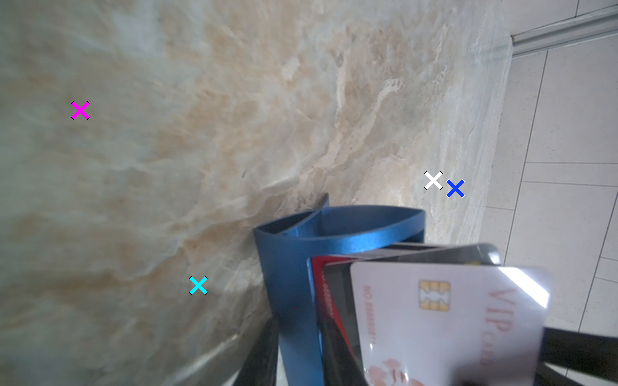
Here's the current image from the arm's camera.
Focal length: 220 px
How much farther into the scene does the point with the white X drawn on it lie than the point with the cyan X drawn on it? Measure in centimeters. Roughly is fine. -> ~14 centimeters.
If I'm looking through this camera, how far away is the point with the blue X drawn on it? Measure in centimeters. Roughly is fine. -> ~27 centimeters.
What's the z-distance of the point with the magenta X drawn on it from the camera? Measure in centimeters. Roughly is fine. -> ~5 centimeters.
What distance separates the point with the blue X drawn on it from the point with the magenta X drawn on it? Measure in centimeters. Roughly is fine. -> ~33 centimeters.
